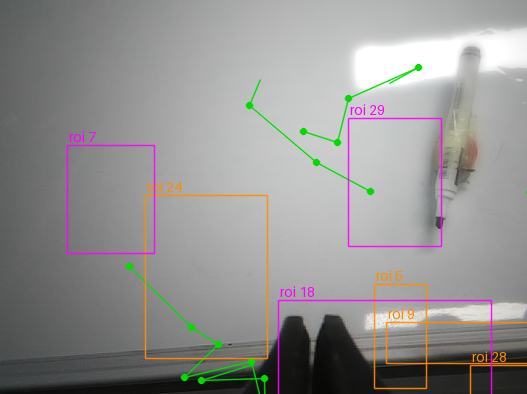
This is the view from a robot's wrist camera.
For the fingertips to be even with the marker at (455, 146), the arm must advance 22.5 centimeters.
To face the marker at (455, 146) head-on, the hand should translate 10.1 centimeters right and 0.0 centimeters up.
